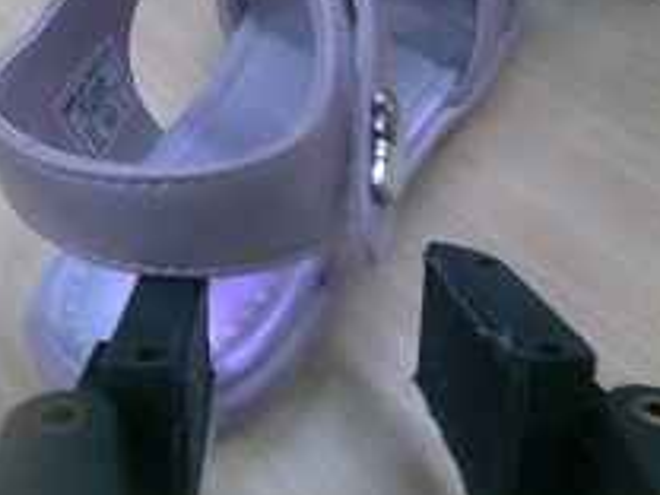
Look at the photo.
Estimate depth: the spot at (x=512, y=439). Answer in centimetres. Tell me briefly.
Looking through the camera, the spot at (x=512, y=439) is about 7.5 cm away.

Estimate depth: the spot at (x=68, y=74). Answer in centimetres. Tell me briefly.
Looking through the camera, the spot at (x=68, y=74) is about 10.4 cm away.

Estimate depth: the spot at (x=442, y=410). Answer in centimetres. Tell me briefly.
Looking through the camera, the spot at (x=442, y=410) is about 9.4 cm away.

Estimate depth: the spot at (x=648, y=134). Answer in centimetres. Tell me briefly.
Looking through the camera, the spot at (x=648, y=134) is about 17.2 cm away.

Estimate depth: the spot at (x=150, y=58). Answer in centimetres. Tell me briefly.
Looking through the camera, the spot at (x=150, y=58) is about 19.0 cm away.

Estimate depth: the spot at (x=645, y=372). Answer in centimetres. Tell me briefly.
Looking through the camera, the spot at (x=645, y=372) is about 13.7 cm away.

